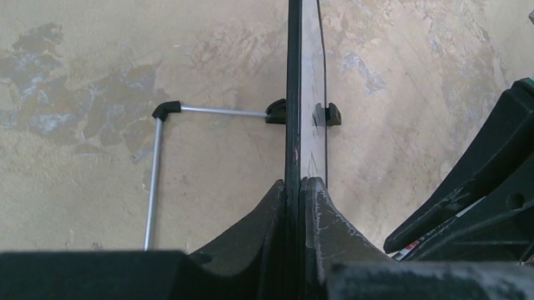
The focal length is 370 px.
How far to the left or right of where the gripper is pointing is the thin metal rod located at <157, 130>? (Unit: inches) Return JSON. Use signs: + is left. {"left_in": 5.2}
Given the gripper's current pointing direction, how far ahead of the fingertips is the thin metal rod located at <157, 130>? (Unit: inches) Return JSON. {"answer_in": 5.0}
